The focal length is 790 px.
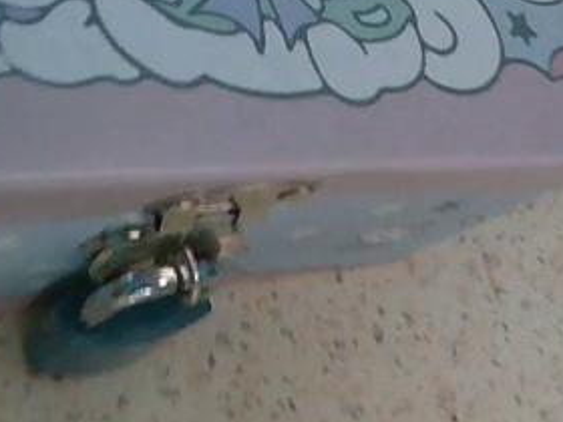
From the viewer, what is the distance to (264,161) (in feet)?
0.29

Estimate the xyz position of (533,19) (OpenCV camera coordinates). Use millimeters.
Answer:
(39, -30, 119)

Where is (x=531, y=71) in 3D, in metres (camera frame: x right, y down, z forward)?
(0.037, -0.021, 0.114)

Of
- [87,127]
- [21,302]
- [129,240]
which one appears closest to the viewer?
[87,127]

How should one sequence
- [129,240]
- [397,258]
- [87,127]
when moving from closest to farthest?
[87,127]
[129,240]
[397,258]

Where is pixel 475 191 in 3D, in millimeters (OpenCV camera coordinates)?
(31, -3, 122)

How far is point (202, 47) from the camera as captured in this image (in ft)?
0.28

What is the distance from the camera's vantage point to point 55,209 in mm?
84

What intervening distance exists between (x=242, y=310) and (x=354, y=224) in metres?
0.04

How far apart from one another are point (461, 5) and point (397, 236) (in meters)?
0.05

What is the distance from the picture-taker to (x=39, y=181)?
0.246 feet

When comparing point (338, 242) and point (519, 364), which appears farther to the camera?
point (519, 364)

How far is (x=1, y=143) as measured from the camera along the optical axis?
0.07 metres

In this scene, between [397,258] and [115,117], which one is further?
[397,258]

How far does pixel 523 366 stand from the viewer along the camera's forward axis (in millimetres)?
195

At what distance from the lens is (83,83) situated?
3.10 inches

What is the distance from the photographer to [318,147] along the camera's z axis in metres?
0.09

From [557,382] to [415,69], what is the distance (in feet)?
0.42

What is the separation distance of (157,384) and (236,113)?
3.07 inches

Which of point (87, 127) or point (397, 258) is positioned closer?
point (87, 127)

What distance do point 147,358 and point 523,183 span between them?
2.97 inches

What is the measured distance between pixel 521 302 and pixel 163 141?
146 millimetres

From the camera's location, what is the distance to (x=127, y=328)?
122 mm
